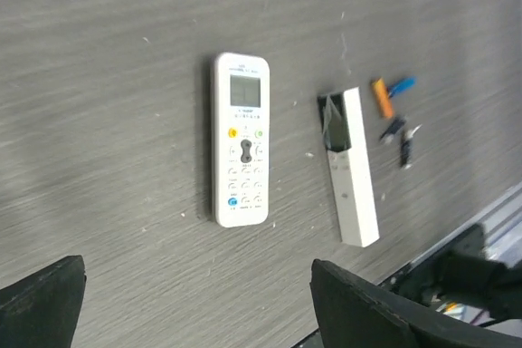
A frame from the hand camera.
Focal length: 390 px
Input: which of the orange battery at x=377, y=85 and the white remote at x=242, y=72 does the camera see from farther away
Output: the orange battery
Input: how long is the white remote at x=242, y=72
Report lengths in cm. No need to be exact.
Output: 13 centimetres
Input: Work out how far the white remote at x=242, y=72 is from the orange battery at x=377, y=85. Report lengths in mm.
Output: 183 millimetres
